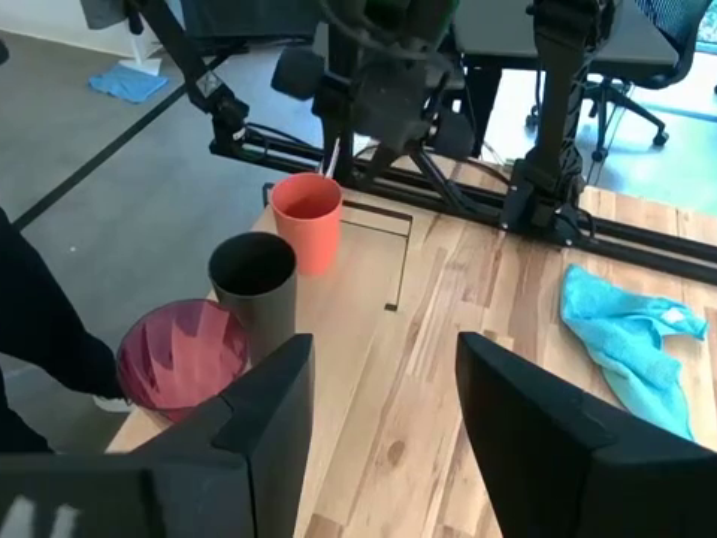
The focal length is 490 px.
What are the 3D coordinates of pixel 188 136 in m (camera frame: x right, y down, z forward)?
(-0.885, -0.690, 2.496)

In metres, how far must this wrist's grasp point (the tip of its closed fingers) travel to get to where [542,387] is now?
0.039

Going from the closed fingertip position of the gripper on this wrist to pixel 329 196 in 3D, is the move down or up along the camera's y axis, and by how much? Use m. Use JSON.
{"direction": "up", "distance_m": 0.102}

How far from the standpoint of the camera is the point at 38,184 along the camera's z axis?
2203 mm

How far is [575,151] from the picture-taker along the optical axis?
75.0 cm

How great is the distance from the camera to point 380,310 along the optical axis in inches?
21.96

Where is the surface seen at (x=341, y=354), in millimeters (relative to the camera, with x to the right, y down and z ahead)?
(-19, 91, 515)

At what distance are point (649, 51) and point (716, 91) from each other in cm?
118.0

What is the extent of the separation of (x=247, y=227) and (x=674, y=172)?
221.5 cm

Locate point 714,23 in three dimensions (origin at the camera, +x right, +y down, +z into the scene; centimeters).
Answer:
(231.0, -159.6, 318.6)

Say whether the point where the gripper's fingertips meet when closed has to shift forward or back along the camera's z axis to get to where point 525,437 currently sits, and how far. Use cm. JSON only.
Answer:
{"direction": "back", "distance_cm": 3.6}

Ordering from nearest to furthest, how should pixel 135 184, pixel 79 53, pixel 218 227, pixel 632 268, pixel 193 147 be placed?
pixel 632 268 < pixel 218 227 < pixel 135 184 < pixel 193 147 < pixel 79 53

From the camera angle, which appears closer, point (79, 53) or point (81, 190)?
point (81, 190)

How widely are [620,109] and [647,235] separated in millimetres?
2470

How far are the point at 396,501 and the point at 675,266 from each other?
607 millimetres

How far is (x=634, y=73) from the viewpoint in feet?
7.890

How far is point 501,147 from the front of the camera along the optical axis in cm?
247.1

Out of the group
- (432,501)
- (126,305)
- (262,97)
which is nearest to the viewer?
(432,501)

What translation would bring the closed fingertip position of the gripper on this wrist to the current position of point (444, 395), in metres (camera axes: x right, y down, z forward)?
(0.107, 0.150, 0.542)

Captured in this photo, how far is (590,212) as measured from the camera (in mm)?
902

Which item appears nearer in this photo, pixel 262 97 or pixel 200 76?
pixel 200 76

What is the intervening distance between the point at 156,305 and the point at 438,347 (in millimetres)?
1368

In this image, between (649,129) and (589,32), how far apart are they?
279.0 cm

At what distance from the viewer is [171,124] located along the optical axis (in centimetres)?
256.7

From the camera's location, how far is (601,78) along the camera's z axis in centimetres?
263.7

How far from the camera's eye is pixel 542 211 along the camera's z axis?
82.3 centimetres

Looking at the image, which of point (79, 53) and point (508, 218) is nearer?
point (508, 218)
